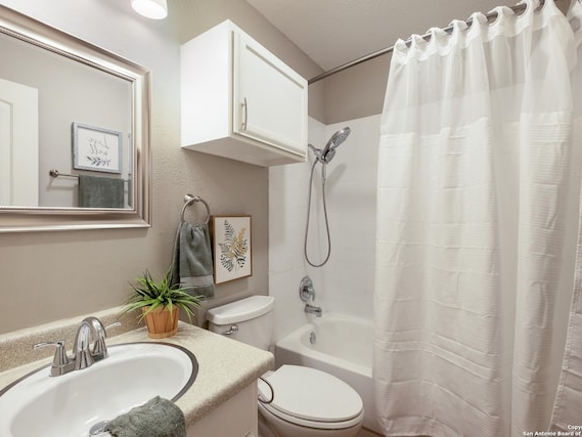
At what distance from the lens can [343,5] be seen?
1.57 meters

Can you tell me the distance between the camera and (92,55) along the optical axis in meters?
0.91

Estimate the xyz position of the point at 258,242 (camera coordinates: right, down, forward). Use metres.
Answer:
(-0.20, 0.14, 1.63)

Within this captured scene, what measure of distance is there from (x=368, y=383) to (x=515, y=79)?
155 cm

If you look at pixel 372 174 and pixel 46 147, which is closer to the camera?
pixel 46 147

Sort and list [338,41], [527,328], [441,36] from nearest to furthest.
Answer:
[527,328] < [441,36] < [338,41]

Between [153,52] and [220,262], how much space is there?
0.93 meters

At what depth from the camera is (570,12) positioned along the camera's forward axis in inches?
44.4

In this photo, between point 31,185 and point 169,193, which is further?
point 169,193

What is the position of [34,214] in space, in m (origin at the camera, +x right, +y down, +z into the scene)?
(-0.75, -0.01, 0.79)

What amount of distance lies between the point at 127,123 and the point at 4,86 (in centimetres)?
32

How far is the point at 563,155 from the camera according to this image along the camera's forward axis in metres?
1.03

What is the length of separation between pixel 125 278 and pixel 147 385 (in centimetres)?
38

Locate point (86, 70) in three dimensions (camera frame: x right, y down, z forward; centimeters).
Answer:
(-69, -50, 91)

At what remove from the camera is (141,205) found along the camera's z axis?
40.8 inches

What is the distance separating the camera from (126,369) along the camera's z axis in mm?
817

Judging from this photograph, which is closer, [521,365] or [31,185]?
[31,185]

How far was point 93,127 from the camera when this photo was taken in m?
0.92

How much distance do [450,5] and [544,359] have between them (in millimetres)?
1777

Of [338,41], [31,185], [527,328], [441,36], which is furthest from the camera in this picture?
[338,41]

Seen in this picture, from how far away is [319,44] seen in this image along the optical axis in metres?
1.93

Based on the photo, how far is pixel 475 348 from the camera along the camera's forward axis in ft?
3.86

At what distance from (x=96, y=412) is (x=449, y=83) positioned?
5.70 feet
